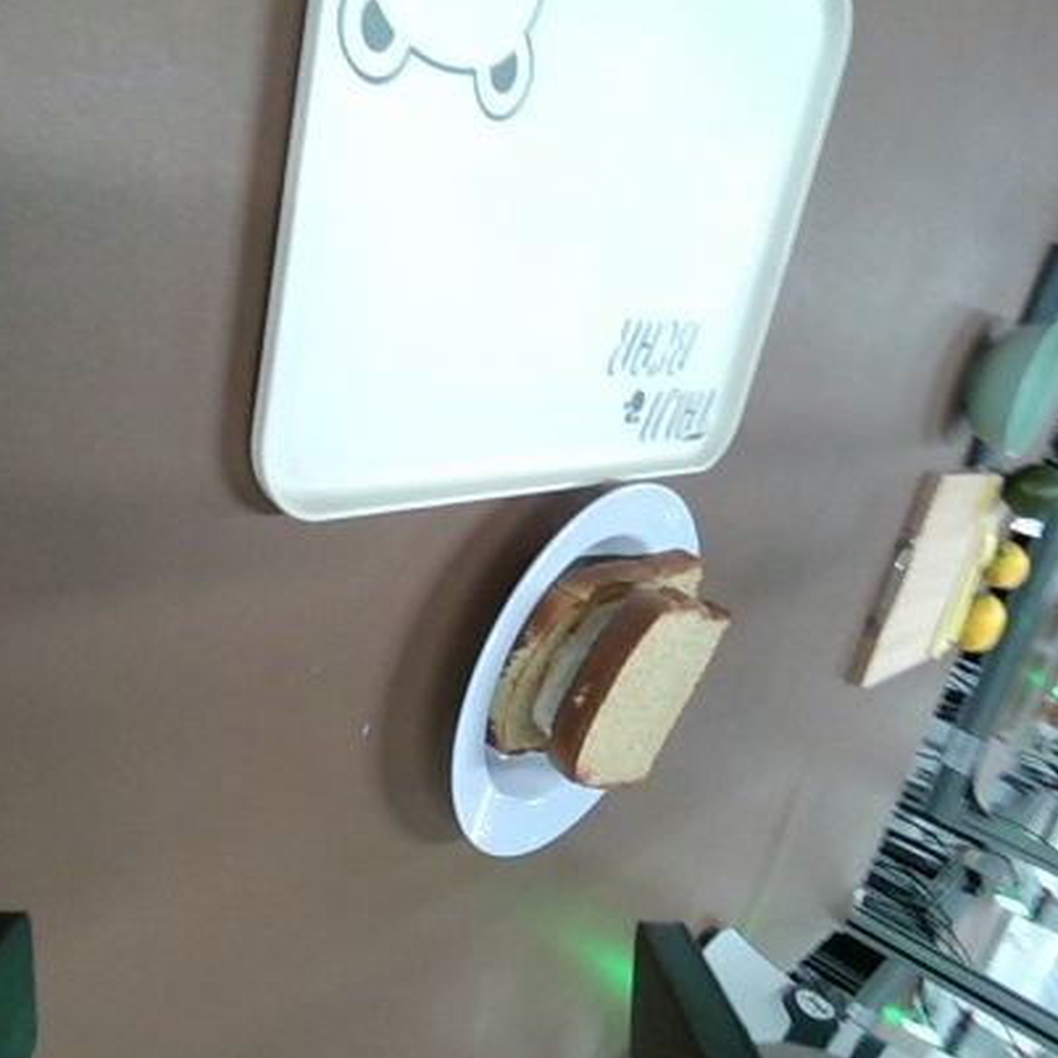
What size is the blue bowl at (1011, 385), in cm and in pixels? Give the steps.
Real size ≈ 11.8 cm
Edges: (993, 448), (1031, 325)
Size in pixels = √((1031 - 993)² + (448 - 325)²) = 129 px
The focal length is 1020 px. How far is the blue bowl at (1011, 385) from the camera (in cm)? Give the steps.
Depth = focal length × real size / size in pixels = 1020 × 11.8 / 129 = 93.3 cm
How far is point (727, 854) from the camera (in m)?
0.99
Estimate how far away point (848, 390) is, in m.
0.78
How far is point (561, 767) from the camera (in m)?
0.49
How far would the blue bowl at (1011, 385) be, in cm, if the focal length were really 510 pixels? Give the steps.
Depth = focal length × real size / size in pixels = 510 × 11.8 / 129 = 46.7 cm
